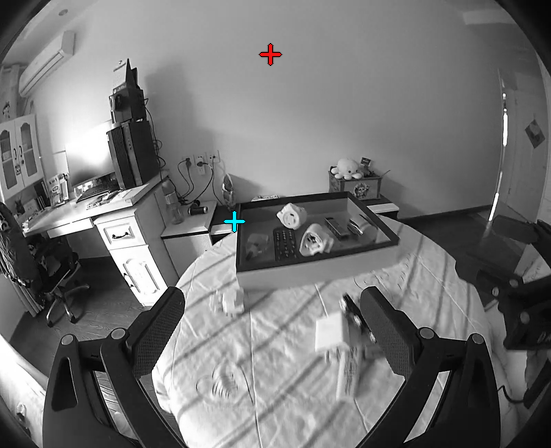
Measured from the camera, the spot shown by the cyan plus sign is 123 centimetres away.
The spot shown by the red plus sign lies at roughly 101 centimetres from the camera.
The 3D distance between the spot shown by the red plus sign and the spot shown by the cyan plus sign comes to 109 centimetres.
